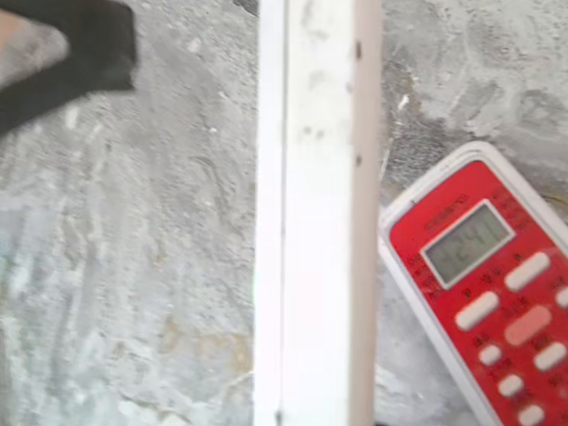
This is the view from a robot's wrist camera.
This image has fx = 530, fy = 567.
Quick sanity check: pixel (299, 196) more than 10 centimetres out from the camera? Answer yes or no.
No.
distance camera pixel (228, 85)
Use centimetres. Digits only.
29.7
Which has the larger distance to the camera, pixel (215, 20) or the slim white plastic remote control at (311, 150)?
pixel (215, 20)
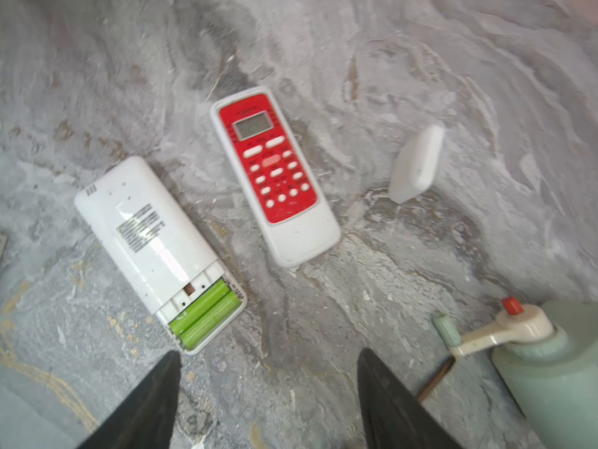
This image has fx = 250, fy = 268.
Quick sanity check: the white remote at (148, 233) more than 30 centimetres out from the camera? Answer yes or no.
No.
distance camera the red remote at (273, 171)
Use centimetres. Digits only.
18.5
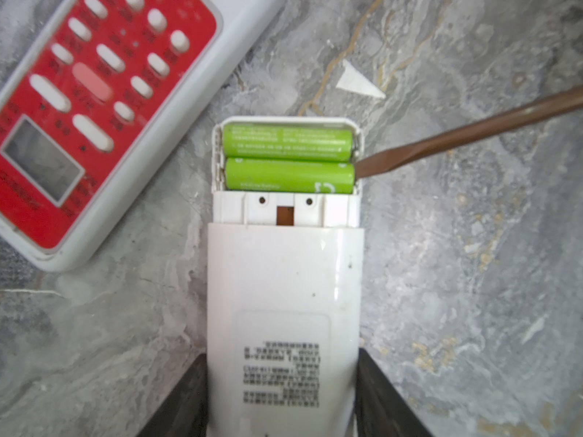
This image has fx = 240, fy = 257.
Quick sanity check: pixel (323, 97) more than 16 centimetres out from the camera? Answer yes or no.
No.
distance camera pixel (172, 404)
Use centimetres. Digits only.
6.6
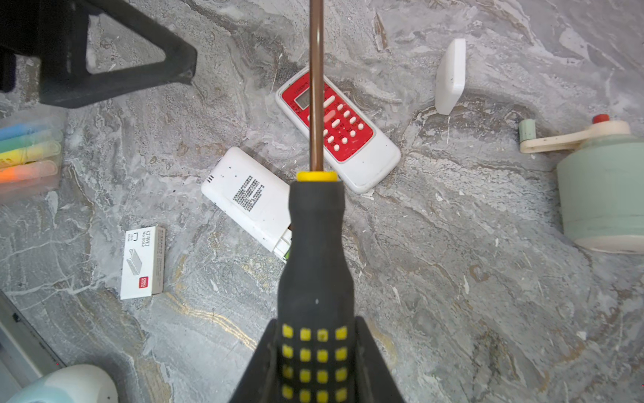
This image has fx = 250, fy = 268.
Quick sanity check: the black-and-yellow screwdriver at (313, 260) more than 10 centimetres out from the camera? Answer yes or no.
No.
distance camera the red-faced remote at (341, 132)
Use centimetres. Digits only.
23.1
